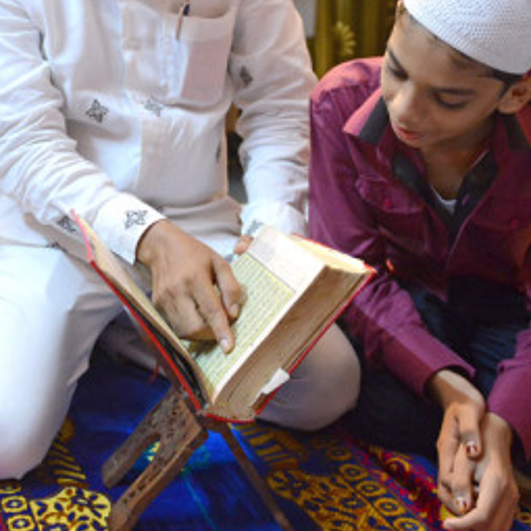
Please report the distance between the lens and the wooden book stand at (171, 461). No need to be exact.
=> 146 centimeters.
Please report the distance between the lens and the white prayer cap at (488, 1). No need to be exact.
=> 146 centimeters.
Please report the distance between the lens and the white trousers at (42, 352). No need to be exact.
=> 169 centimeters.
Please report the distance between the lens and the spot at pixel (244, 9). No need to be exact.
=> 190 centimeters.
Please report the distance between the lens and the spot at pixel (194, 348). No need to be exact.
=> 148 centimeters.
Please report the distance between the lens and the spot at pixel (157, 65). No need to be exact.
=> 183 centimeters.
